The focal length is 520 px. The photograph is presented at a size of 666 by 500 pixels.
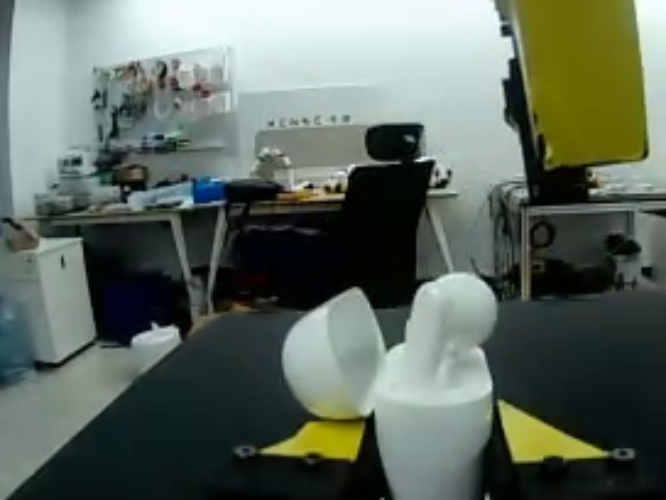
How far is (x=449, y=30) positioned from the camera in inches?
114.91

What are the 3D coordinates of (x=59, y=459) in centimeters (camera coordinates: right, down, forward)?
(-24.0, 17.7, 37.1)

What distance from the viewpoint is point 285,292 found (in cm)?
269.5

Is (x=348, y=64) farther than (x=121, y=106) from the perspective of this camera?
No

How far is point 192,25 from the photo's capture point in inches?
127.35

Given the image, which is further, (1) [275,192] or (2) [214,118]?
(2) [214,118]

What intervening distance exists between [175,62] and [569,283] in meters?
2.89

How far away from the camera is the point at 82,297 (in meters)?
2.71

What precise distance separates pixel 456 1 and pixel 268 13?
1224 mm

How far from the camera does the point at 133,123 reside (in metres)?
3.39

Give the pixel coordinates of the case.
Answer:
(434, 403)

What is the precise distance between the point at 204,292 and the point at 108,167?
1.28 m

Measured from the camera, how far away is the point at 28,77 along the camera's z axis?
10.179 ft

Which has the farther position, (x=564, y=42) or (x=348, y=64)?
(x=348, y=64)

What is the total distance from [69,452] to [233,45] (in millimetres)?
3215

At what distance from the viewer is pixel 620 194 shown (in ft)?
6.78

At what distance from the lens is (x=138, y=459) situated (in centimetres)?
37.7

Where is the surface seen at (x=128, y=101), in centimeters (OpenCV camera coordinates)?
(-149.4, -100.2, 338.0)
